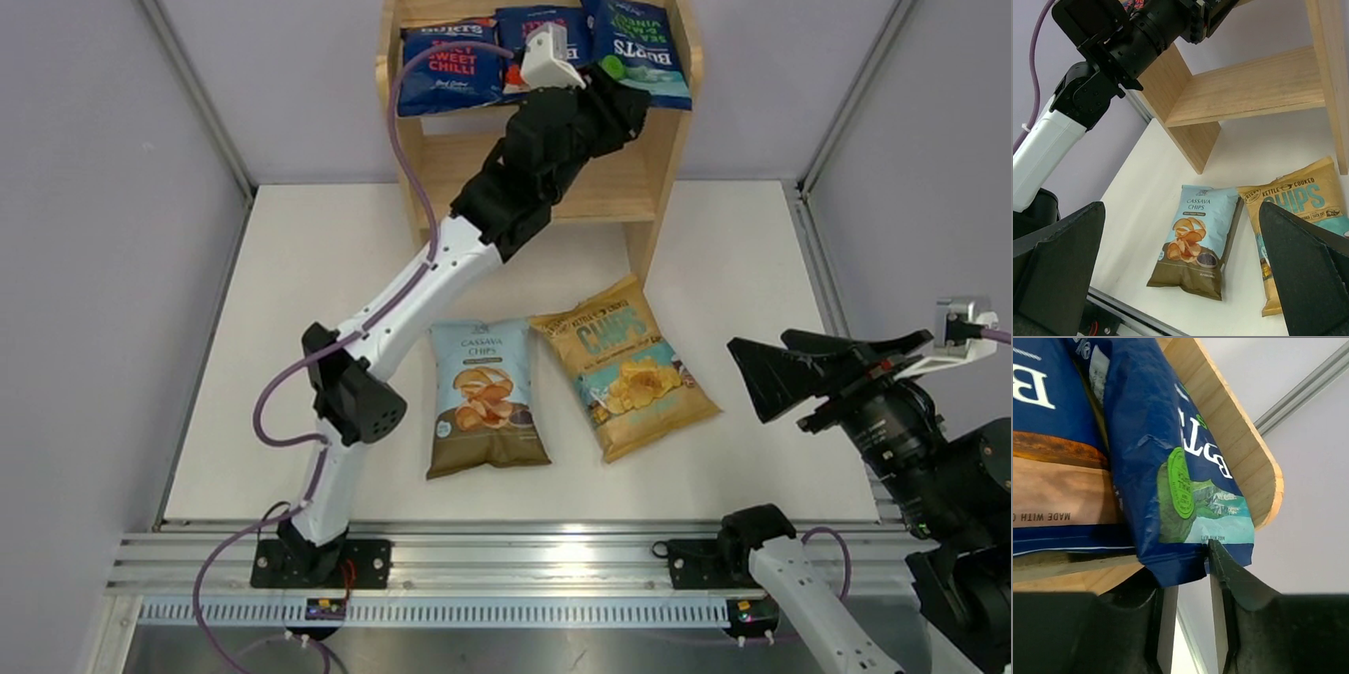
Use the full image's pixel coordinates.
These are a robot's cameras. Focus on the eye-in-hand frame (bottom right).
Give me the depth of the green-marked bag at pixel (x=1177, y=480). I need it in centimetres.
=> Approximately 10.7 cm
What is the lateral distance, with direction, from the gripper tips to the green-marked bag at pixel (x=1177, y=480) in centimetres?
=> Left: 0.7 cm
